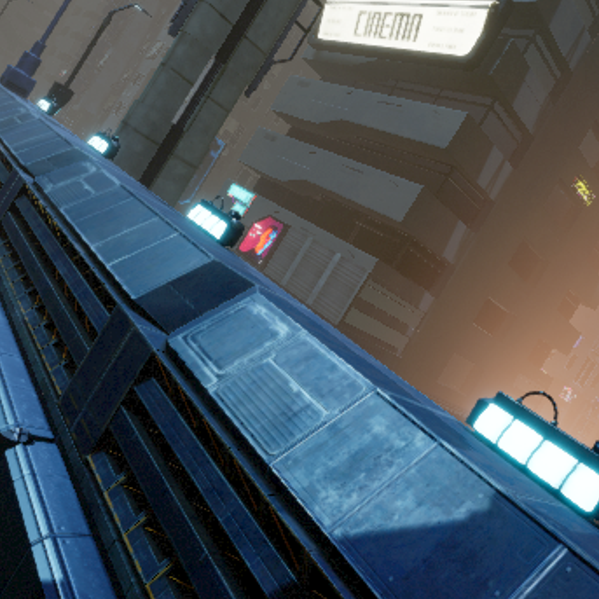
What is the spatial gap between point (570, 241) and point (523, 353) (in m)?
6.01

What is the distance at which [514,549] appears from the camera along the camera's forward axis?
2862mm

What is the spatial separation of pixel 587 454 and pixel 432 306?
1824 cm

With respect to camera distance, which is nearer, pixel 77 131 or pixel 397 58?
pixel 397 58

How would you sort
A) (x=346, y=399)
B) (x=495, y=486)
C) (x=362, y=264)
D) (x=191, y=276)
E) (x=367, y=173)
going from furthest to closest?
(x=367, y=173) → (x=362, y=264) → (x=191, y=276) → (x=346, y=399) → (x=495, y=486)

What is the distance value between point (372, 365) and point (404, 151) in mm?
18566

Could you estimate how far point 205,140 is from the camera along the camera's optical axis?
603 inches

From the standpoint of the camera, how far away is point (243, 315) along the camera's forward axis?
517 cm

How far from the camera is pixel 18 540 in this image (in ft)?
14.9

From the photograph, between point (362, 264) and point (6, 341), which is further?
point (362, 264)

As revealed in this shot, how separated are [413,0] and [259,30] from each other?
1011cm

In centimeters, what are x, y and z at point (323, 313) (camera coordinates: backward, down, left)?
(-2000, 48, -97)

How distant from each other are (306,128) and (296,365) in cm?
2424

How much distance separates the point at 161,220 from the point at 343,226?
645 inches

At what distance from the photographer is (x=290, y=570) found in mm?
3322

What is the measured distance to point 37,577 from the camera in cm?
416

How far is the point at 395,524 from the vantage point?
3160 millimetres

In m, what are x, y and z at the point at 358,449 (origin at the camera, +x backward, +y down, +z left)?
(-3.64, 0.97, -0.40)

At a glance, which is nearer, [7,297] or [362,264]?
[7,297]

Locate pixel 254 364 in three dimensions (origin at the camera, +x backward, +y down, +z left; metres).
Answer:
(-4.59, 0.51, 0.34)

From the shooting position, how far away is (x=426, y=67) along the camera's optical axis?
2101 cm

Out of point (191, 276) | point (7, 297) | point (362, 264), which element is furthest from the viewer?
point (362, 264)

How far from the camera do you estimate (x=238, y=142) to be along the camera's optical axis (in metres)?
46.1
